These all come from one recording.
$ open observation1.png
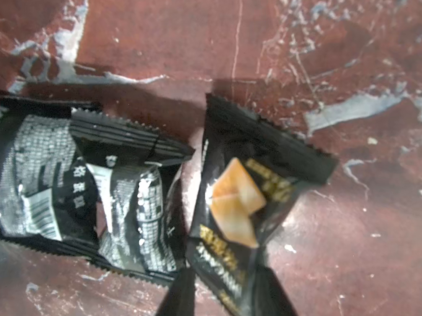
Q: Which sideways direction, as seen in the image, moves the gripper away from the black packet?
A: right
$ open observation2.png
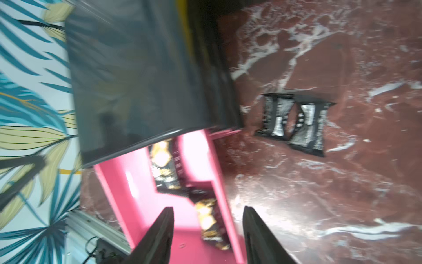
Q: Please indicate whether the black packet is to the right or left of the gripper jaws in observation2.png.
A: right
